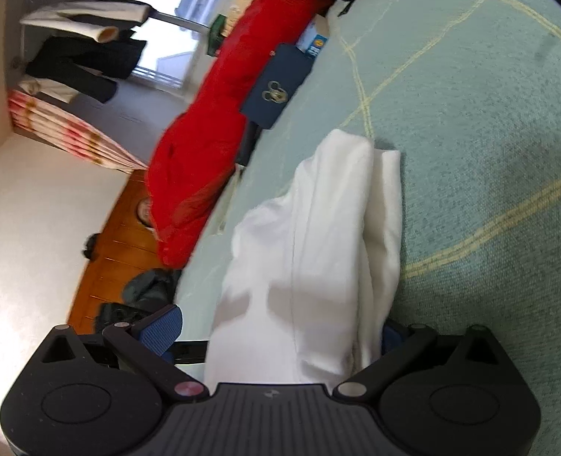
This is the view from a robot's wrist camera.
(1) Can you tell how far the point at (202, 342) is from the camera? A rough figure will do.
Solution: 11 in, roughly.
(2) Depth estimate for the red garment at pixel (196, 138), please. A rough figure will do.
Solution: Maybe 33 in.
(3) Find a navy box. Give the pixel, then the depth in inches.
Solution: (277, 90), 19 in
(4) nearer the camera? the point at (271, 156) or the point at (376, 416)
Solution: The point at (376, 416), I think.
